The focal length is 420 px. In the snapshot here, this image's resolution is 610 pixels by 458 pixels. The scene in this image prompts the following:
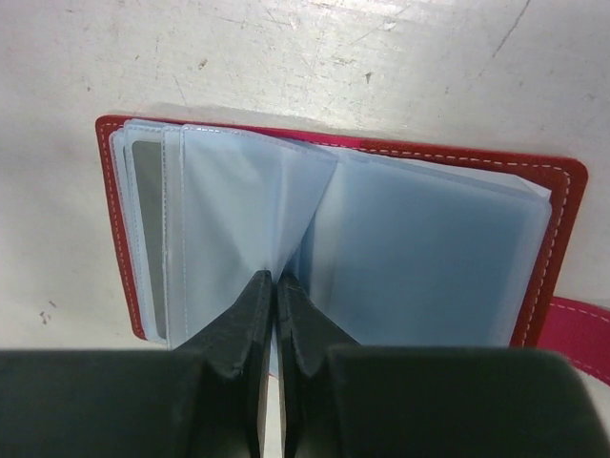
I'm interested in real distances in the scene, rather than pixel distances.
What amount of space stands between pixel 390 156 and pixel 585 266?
6.3cm

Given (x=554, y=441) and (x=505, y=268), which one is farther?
(x=505, y=268)

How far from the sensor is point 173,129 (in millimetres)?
141

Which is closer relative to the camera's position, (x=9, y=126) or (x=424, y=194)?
(x=424, y=194)

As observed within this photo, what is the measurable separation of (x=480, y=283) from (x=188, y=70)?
0.12 meters

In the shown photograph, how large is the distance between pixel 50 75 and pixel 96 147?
3.2 cm

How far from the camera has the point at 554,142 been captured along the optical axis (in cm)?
11.0

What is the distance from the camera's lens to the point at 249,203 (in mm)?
138

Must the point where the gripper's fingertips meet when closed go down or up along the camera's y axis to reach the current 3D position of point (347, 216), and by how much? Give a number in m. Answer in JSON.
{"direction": "up", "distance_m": 0.022}

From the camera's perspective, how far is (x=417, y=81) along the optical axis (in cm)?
11.5

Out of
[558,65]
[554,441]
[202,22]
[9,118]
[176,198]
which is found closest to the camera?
[554,441]

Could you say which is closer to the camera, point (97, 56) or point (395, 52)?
point (395, 52)

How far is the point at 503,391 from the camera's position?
32 mm

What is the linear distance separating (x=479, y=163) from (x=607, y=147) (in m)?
0.03

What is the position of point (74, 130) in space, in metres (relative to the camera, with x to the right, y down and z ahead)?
(-0.094, -0.040, 0.162)

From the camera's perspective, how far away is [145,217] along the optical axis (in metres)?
0.16

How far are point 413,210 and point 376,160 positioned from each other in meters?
0.02

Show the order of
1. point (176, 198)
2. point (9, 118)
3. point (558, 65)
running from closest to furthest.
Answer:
1. point (558, 65)
2. point (176, 198)
3. point (9, 118)

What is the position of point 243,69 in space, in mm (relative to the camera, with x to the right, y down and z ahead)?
(-20, -51, 130)

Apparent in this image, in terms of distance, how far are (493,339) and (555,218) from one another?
0.04 m

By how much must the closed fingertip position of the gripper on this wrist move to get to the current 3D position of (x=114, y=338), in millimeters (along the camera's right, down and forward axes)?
(-86, 38, 58)

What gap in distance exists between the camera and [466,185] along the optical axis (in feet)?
0.38

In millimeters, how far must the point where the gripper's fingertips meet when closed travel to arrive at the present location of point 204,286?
30

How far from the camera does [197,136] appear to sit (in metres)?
0.14

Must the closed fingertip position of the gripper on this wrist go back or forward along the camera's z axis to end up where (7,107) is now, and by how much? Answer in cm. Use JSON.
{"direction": "forward", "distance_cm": 2.1}

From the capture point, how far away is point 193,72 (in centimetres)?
13.6

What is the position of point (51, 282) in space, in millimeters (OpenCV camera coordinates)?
(-132, 28, 208)
